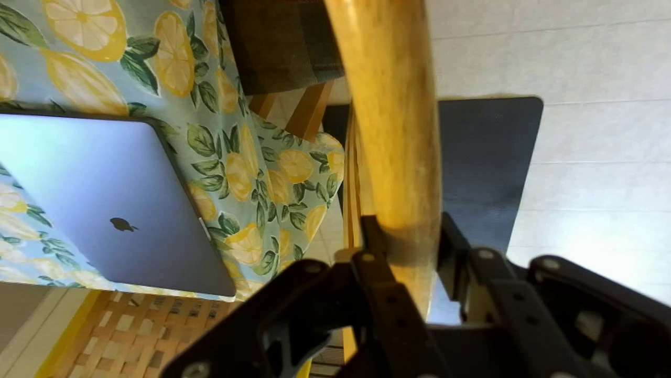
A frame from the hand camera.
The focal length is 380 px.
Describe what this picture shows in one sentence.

A black robotic gripper is in front of a curved wooden bar, with a closed silver laptop on a lemon-patterned tablecloth to the left and a dark mat on a pale tiled floor to the right.

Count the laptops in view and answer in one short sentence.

There is one laptop.

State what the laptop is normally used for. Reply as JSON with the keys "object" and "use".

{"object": "laptop", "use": "computing tasks such as browsing the web, writing and running software"}

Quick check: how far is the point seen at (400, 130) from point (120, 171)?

About 44.9 cm, straight-line.

